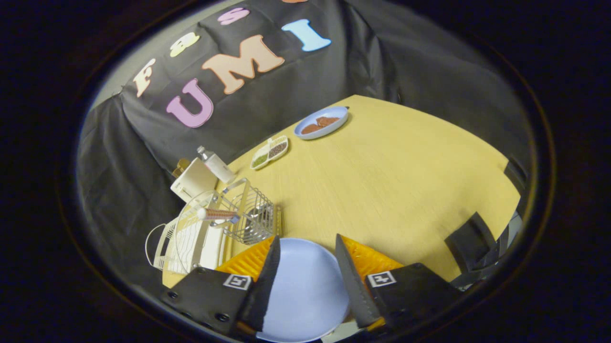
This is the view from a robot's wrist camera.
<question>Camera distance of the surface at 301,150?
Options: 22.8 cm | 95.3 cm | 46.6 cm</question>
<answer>46.6 cm</answer>
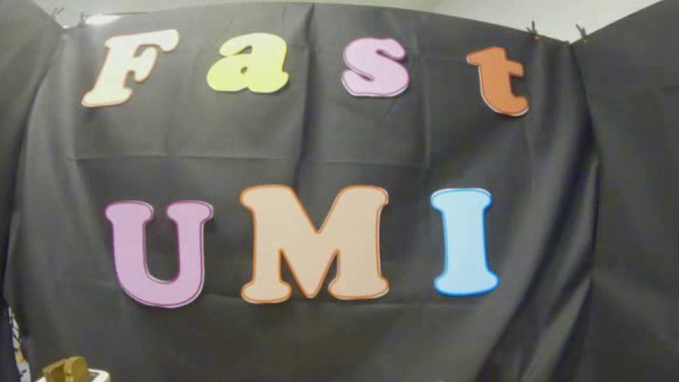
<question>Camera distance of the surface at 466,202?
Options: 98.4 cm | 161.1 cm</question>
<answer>98.4 cm</answer>
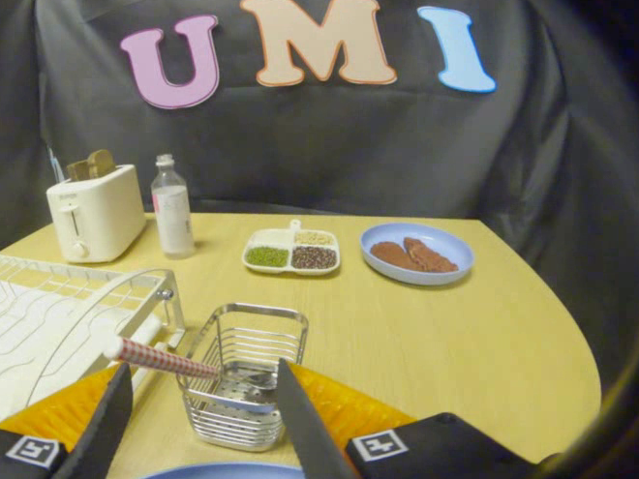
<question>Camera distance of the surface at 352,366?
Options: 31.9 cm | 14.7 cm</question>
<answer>31.9 cm</answer>
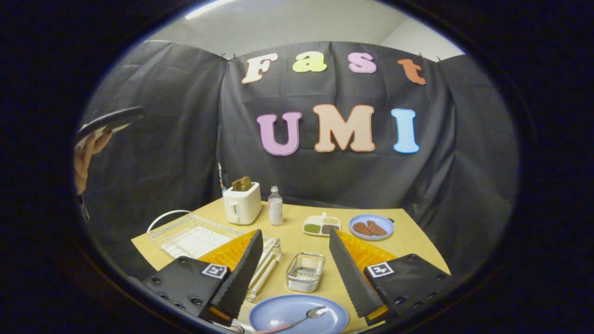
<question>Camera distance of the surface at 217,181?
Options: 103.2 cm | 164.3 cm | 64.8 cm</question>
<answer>103.2 cm</answer>
